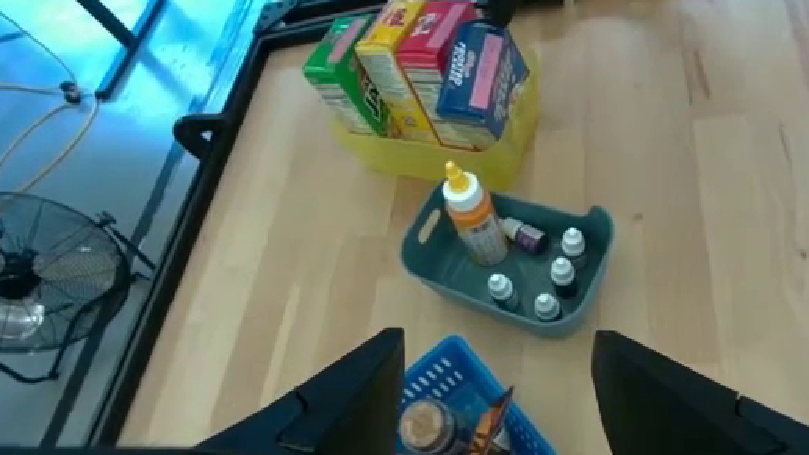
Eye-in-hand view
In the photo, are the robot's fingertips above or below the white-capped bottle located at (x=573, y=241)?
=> below
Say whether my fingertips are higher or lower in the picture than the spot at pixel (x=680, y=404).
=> higher
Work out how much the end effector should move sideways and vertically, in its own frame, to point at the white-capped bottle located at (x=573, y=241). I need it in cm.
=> right: 8.3 / down: 6.1
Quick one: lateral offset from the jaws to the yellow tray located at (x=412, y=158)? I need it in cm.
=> left: 4.9
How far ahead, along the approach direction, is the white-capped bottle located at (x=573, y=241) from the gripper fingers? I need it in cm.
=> 27.4
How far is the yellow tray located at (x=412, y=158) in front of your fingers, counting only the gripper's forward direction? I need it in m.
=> 0.400
